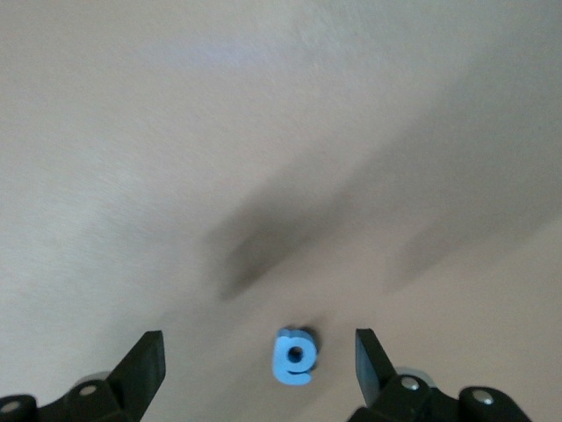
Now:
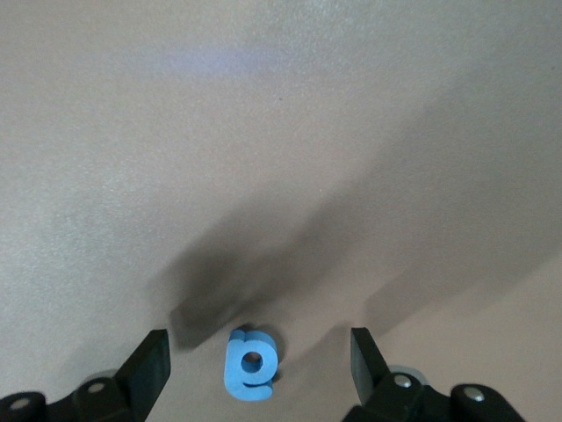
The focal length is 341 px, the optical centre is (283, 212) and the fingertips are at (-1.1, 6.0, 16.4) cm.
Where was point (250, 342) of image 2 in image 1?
[294, 339]
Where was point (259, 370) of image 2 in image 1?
[301, 360]
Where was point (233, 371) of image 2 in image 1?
[280, 362]
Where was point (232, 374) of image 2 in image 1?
[279, 364]
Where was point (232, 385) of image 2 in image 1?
[279, 373]
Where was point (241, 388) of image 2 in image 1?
[287, 375]
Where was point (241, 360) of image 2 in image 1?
[286, 353]
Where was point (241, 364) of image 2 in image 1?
[286, 356]
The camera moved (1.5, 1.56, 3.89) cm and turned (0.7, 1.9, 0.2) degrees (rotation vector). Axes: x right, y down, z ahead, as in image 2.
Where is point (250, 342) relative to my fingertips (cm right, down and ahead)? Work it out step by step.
Match in image 1: (294, 339)
Lens distortion: small
Without the rotation = (294, 339) rotated by (-0.7, -1.9, -0.2) degrees = (283, 344)
Shift in x = 283 − 250 = 33 px
Pixels from centre = 283 − 283 = 0 px
Depth = (focal length × move right − pixels from centre × move ahead) ÷ shift = (341 × 1.5 − 0 × 3.89) ÷ 33 = (511.5 − 0) ÷ 33 = 511.5 ÷ 33 = 15.5 cm
Right of the camera = (x − centre x) × depth ÷ focal length = (250 − 283) × 15.5 ÷ 341 = -1.5 cm
Down from the camera = (y − centre y) × depth ÷ focal length = (342 − 212) × 15.5 ÷ 341 = 5.9 cm
From the fingertips = (right, down, depth) − fingertips = (-1.5, 5.9, 15.5) − (-1.1, 6.0, 16.4) = (-0.4, -0.1, -0.9) cm
Between the fingers? yes
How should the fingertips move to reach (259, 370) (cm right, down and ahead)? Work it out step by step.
Match in image 1: (301, 360)
Lens distortion: small
Without the rotation = (301, 360) rotated by (-0.7, -1.9, -0.2) degrees = (290, 365)
Shift in x = 290 − 259 = 31 px
Pixels from centre = 290 − 283 = 7 px
Depth = (focal length × move right − pixels from centre × move ahead) ÷ shift = (341 × 1.5 − 7 × 3.89) ÷ 31 = (511.5 − 27.23) ÷ 31 = 484.27 ÷ 31 = 15.6 cm
Right of the camera = (x − centre x) × depth ÷ focal length = (259 − 283) × 15.6 ÷ 341 = -1.1 cm
Down from the camera = (y − centre y) × depth ÷ focal length = (370 − 212) × 15.6 ÷ 341 = 7.2 cm
From the fingertips = (right, down, depth) − fingertips = (-1.1, 7.2, 15.6) − (-1.1, 6.0, 16.4) = (0.0, 1.2, -0.8) cm
Between the fingers? maybe
